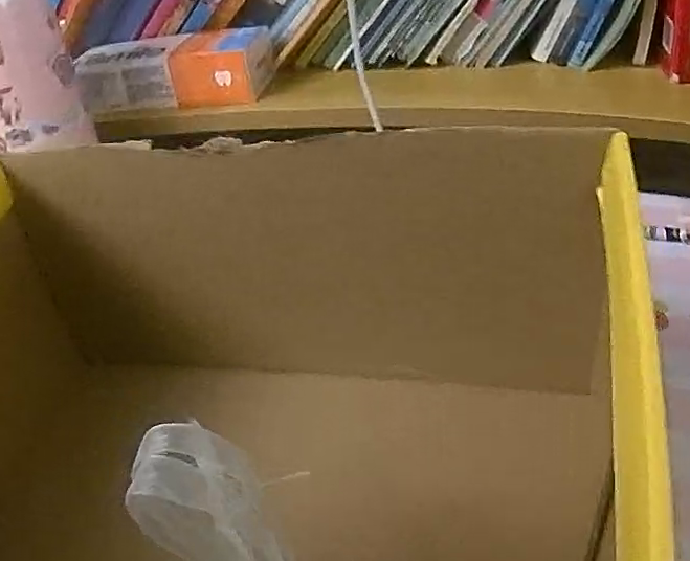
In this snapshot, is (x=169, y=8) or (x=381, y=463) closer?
(x=381, y=463)

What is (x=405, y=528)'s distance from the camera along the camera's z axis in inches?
9.52

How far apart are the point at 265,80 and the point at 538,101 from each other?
0.616 feet

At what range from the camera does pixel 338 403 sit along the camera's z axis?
0.958 ft

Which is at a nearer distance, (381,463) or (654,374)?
(654,374)

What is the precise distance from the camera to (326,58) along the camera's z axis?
561 millimetres

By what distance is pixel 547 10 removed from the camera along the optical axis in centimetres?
50.8

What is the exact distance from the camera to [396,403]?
0.285 meters

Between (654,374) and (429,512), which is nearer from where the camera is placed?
(654,374)

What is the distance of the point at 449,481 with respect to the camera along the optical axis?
0.835ft

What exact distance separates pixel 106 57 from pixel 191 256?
0.317 meters

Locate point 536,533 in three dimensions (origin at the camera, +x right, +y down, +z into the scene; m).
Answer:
(0.062, 0.077, 0.234)

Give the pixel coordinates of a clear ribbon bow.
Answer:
(214, 513)

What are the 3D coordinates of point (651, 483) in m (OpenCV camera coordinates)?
(0.058, 0.035, 0.135)

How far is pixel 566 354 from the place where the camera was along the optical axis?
26.4 cm

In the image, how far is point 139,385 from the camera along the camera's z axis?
1.090 feet

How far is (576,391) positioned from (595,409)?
0.036 ft

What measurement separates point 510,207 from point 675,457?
12.6 cm
